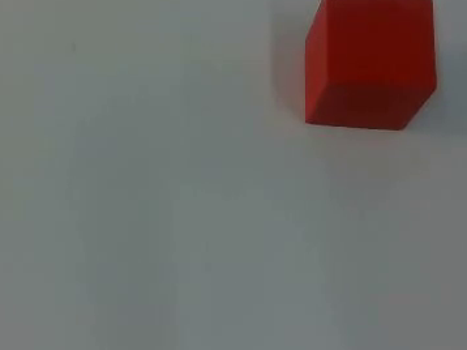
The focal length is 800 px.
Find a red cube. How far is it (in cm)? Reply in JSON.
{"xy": [369, 52], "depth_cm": 35.4}
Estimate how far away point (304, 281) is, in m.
0.370
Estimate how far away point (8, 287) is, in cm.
36.3
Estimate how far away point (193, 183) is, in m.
0.383
